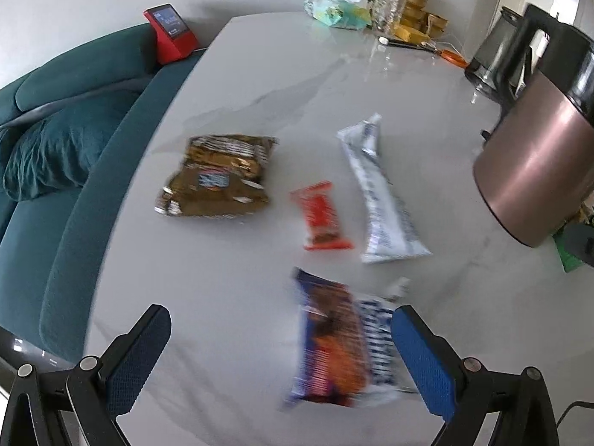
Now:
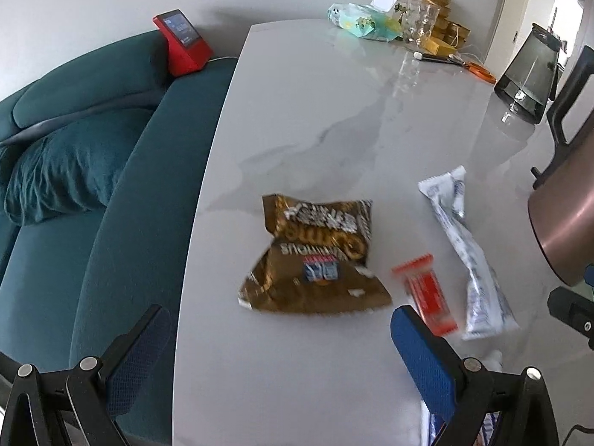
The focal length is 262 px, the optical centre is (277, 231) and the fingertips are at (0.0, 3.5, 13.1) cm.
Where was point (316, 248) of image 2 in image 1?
[217, 167]
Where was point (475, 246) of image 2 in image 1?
[377, 175]
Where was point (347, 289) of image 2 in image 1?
[235, 195]
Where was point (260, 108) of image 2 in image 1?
[214, 82]
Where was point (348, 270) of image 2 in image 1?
[237, 181]
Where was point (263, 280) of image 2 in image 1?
[172, 189]
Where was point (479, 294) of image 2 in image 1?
[376, 214]
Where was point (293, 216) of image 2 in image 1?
[201, 144]
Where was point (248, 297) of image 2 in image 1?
[161, 204]
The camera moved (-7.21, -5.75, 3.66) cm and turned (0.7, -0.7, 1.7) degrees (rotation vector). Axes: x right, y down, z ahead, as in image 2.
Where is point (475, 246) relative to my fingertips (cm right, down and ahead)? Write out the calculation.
Match in image 1: (377, 175)
Lens distortion: too large to triangulate
Depth by eye ≈ 16.0 cm
Right of the camera ≈ 15.3 cm
Down from the camera ≈ 1.2 cm
From the fingertips = (right, down, depth) − fingertips = (15.3, 1.2, 16.0) − (0.0, 3.5, 13.1) = (15.3, -2.3, 2.9) cm
Would the fingertips close on that exact spot? no
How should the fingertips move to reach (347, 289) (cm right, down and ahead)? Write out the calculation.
Match in image 1: (235, 195)
Lens distortion: small
Corrected for the turn = (235, 195) rotated by (-0.7, 0.7, -1.7) degrees = (237, 200)
Parallax in x = 237 − 347 = -110 px
Pixels from centre = 237 − 277 = -40 px
Depth = (focal length × move right − pixels from centre × move ahead) ÷ parallax = (262 × (-7.21) − (-40) × 3.66) ÷ (-110) = (-1889.02 − (-146.4)) ÷ (-110) = -1742.62 ÷ (-110) = 15.8 cm
Right of the camera ≈ 4.4 cm
Down from the camera ≈ 3.6 cm
From the fingertips = (right, down, depth) − fingertips = (4.4, 3.6, 15.8) − (0.0, 3.5, 13.1) = (4.4, 0.1, 2.7) cm
Would the fingertips close on that exact spot? no
